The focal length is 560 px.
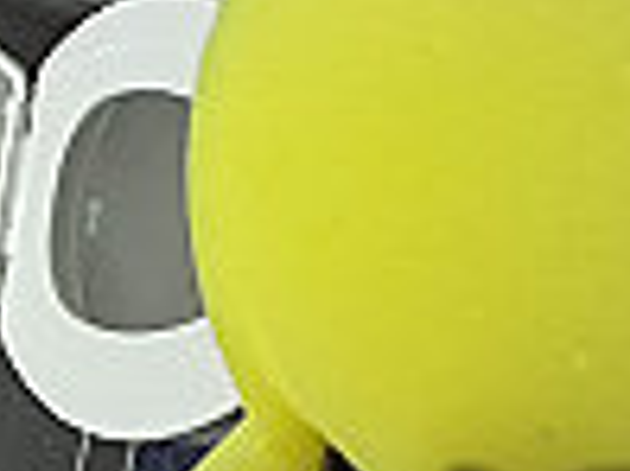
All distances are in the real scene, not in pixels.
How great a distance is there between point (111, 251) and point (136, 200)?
5.9 cm

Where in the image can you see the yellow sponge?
(537,187)

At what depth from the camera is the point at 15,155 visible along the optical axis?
58.5 centimetres

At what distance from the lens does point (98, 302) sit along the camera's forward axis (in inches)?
21.23

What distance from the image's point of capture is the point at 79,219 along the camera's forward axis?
1.863ft

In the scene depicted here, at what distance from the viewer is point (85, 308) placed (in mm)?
530

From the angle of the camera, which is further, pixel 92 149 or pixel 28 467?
pixel 28 467

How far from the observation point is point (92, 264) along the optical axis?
561mm

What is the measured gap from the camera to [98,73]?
52.3 cm

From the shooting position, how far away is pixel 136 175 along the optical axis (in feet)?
1.863

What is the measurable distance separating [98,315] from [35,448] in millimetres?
589

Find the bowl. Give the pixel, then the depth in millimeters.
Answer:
(130, 213), 570 millimeters

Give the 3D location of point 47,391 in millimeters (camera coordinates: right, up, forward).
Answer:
(-241, -140, 494)

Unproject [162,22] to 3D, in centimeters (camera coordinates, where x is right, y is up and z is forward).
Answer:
(-13.1, 18.3, 46.3)

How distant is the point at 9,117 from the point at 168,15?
254mm

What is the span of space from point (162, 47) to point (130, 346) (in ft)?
0.831

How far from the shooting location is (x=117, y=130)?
55.2 cm

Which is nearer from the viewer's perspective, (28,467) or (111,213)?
(111,213)
